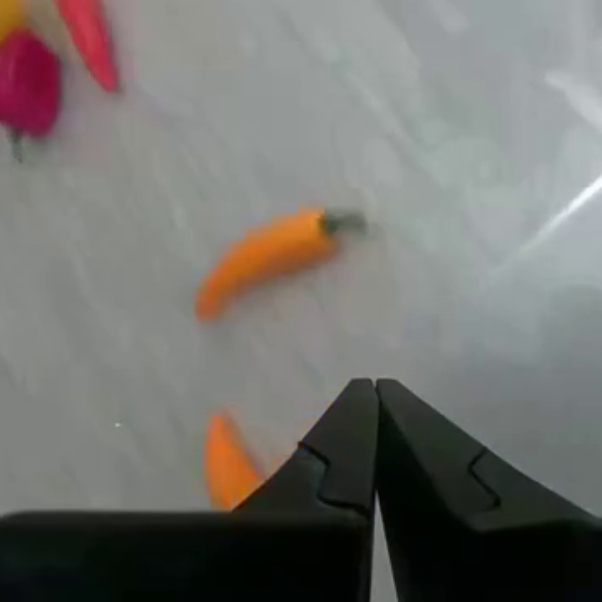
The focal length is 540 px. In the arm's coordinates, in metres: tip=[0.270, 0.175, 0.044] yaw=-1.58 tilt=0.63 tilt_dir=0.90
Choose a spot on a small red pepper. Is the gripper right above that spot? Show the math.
Small red pepper: pixel (17, 81)
Going straight down, the gripper lands at: (444, 373)
Gap right in the image ≈ -0.162 m
Gap up in the image ≈ 0.106 m
Image right, in the arm's axes = (cos(yaw), sin(yaw)) = (cos(-1.58), sin(-1.58)) = (-0.009, -1.000)
Image up, in the arm's axes = (-sin(yaw), cos(yaw)) = (1.000, -0.009)
Move = gap right × image right + gap up × image up = -0.162 × (-0.009, -1.000) + 0.106 × (1.000, -0.009) = (0.107, 0.161) m
New position = tip + move = (0.270, 0.175) + (0.107, 0.161) = (0.377, 0.336) m
Distance to move = √(0.107² + 0.161²) = 0.193 m
Lined up (within 0.02 m)? 0.193 ≥ 0.02, so no
